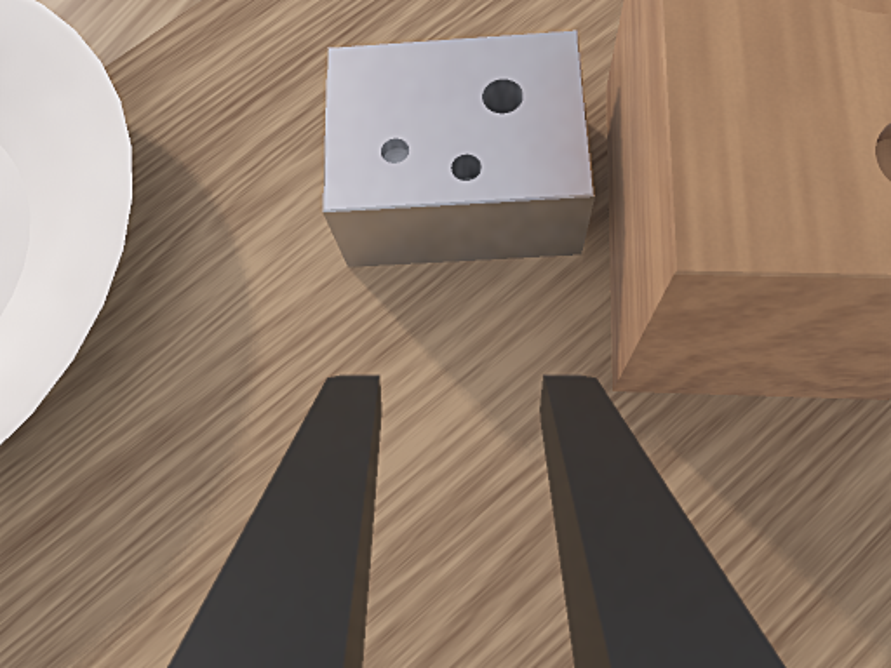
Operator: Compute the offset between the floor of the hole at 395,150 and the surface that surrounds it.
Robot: 0.4 cm
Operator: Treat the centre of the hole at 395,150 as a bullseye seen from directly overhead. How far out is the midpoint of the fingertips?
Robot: 7.9 cm
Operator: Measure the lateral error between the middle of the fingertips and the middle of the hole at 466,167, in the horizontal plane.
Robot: 7.1 cm
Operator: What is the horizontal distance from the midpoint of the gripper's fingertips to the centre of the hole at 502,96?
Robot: 9.2 cm
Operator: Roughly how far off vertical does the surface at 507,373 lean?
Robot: 90°
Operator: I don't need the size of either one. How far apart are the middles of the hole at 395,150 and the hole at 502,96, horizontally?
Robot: 3.0 cm
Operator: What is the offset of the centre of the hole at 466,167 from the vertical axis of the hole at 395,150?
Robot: 1.8 cm
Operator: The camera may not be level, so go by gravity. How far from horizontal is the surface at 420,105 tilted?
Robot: 0°
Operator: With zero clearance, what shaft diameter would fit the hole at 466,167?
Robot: 0.7 cm
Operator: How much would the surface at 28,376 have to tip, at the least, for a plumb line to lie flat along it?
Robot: 62°
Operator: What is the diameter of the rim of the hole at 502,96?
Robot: 1.0 cm
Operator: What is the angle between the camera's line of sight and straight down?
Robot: 20°
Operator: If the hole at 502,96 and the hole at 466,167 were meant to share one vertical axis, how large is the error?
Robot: 2.2 cm
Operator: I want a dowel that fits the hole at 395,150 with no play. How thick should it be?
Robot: 0.7 cm
